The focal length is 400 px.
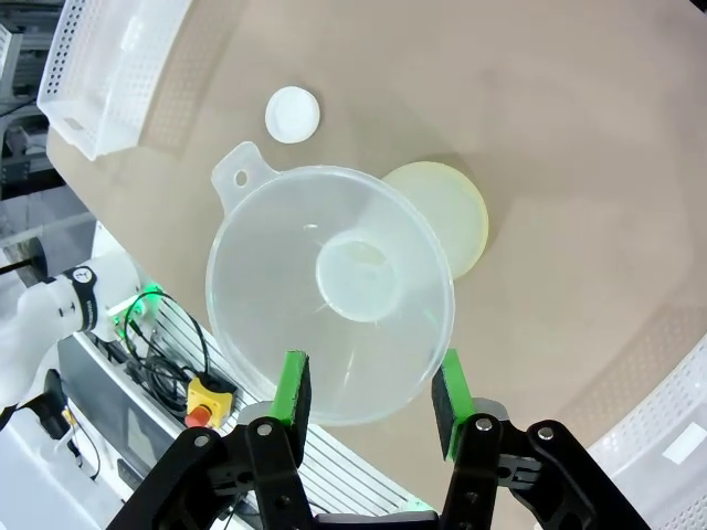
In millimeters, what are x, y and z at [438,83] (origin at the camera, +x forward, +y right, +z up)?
(301, 68, 157)

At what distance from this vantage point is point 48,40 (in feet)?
3.058

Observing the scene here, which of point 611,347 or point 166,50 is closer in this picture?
point 611,347

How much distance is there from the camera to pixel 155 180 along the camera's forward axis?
44.7 centimetres

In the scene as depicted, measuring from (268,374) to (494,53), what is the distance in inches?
11.38

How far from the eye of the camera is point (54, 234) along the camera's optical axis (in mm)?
2052

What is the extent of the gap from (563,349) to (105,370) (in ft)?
2.950

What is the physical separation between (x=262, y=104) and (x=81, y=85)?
34.9 centimetres

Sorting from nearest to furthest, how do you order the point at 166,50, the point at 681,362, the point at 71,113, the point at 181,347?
the point at 681,362
the point at 166,50
the point at 71,113
the point at 181,347

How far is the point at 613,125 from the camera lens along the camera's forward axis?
0.842ft

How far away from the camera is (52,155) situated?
1.781ft

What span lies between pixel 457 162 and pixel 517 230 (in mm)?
74

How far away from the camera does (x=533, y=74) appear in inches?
10.64

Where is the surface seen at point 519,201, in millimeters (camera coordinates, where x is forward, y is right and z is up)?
(304, 133, 59)

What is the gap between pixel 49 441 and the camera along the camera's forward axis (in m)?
0.889

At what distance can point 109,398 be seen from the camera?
808mm

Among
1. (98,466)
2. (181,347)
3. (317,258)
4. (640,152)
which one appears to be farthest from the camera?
(98,466)

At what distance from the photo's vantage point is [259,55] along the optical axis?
35.1 centimetres

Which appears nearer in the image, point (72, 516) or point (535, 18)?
point (535, 18)

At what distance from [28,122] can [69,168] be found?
1490mm

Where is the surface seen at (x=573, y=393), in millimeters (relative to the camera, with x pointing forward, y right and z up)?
(328, 206, -114)

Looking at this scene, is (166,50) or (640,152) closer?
(640,152)

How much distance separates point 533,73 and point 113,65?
1.713 ft
